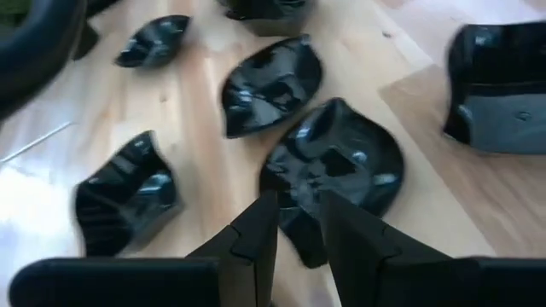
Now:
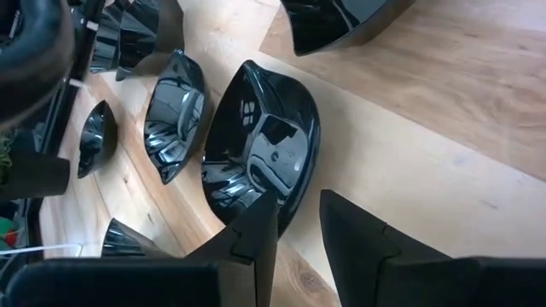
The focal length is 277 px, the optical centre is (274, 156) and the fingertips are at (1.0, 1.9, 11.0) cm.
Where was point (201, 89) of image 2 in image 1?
[306, 84]
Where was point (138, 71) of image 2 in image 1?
[245, 23]
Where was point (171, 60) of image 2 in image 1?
[292, 40]
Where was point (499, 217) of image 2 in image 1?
out of view
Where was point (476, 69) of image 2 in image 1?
out of view
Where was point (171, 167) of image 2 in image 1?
[243, 129]
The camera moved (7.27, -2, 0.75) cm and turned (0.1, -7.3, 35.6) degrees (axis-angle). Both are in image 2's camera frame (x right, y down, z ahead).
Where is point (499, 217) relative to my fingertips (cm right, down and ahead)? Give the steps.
Match in image 1: out of view, so can't triangulate
Depth by eye ≈ 10.1 cm
Right of the camera = (x − centre x) × depth / focal length = (499 − 274) × 10.1 / 277 = 8.2 cm
Down from the camera = (y − centre y) × depth / focal length = (217 − 156) × 10.1 / 277 = 2.2 cm
From the fingertips = (right, down, depth) − fingertips = (8.2, 2.2, 10.1) − (1.0, 1.9, 11.0) = (7.2, 0.3, -0.9) cm
Would the fingertips close on that exact spot? no
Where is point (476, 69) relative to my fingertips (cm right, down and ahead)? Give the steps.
Match in image 1: out of view, so can't triangulate
Depth by eye ≈ 11.2 cm
Right of the camera ≈ 8.3 cm
Down from the camera ≈ -3.6 cm
From the fingertips = (right, down, depth) − fingertips = (8.3, -3.6, 11.2) − (1.0, 1.9, 11.0) = (7.3, -5.5, 0.2) cm
Would the fingertips close on that exact spot? no
